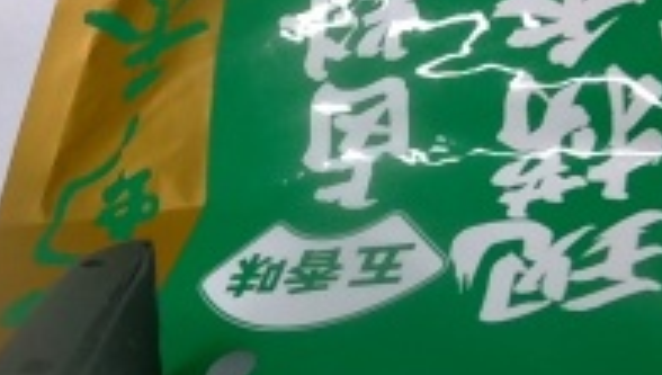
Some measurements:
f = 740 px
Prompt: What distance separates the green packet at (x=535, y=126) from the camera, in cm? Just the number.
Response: 11.4

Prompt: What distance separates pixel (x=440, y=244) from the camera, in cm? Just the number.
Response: 11.2

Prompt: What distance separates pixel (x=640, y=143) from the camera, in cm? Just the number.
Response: 10.7

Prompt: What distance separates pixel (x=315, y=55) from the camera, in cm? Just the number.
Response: 13.5

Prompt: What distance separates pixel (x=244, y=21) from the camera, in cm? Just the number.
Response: 14.7

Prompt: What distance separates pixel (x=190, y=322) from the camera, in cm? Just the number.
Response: 10.0

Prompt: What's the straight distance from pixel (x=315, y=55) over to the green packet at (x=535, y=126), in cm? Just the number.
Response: 4.3

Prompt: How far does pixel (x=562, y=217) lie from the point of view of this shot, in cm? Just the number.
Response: 10.2

